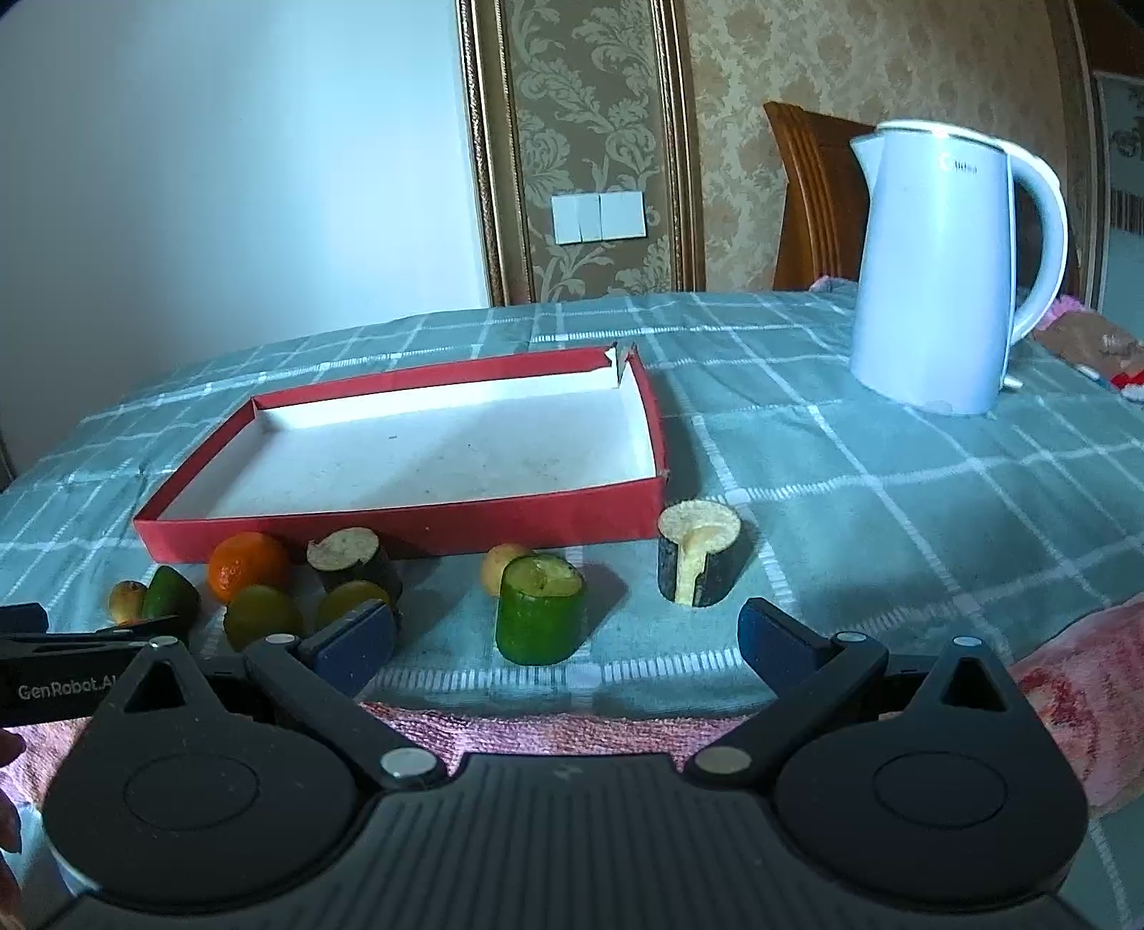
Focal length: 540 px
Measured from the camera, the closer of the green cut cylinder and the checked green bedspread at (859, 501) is the green cut cylinder.
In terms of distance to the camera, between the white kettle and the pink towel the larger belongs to the white kettle.
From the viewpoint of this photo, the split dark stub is 20.6 cm away.
